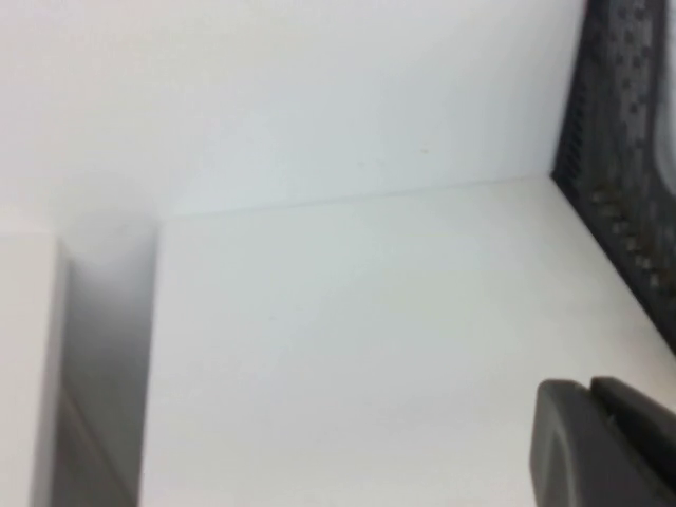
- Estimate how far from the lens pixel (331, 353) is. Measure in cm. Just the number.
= 50.8
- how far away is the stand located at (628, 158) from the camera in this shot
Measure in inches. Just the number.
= 20.4
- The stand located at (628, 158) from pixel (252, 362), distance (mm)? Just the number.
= 343
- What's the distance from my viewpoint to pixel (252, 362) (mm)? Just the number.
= 504
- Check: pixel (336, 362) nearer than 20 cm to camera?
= No.
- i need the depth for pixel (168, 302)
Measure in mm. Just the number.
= 557
